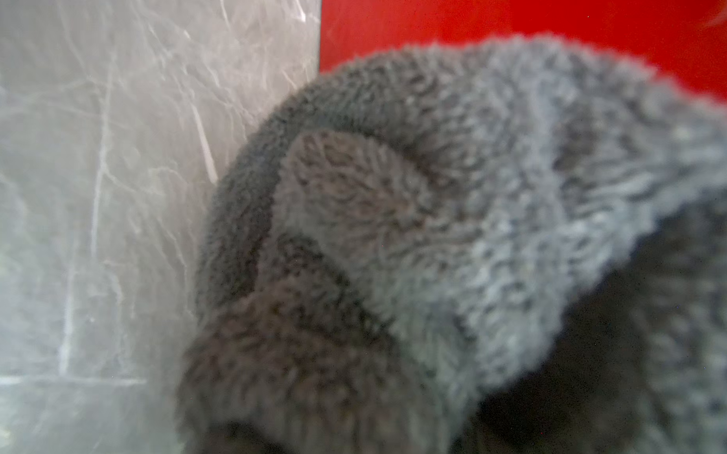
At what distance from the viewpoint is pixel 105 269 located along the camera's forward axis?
82 mm

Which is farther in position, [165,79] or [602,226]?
[165,79]

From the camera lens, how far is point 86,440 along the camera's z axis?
80 millimetres

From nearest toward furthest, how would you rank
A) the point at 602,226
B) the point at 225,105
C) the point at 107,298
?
the point at 602,226, the point at 107,298, the point at 225,105

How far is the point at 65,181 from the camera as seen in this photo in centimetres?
7.6

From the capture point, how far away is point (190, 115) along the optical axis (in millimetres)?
96

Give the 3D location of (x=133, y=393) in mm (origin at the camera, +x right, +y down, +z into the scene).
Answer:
(-77, 52, 87)

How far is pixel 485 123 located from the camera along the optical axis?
61mm

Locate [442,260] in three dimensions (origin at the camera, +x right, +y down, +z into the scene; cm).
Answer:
(1.8, 0.7, 6.2)

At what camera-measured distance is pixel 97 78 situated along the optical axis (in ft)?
0.263

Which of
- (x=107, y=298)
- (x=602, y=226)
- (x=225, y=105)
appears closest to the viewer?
(x=602, y=226)

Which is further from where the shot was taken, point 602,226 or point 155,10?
point 155,10

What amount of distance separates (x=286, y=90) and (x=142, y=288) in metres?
0.093

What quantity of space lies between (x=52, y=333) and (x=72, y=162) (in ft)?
0.157

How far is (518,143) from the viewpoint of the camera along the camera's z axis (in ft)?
0.198

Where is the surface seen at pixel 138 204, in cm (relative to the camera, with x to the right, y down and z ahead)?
(-7.6, -0.7, 8.7)

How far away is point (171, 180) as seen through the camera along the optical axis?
9.3 centimetres

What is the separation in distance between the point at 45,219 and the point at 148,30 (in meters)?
0.066

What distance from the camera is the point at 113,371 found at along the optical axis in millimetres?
84

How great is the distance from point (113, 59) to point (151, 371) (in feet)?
0.322

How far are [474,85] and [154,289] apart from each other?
0.115 meters

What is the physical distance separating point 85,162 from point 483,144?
0.378 ft

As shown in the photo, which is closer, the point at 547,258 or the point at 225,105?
the point at 547,258
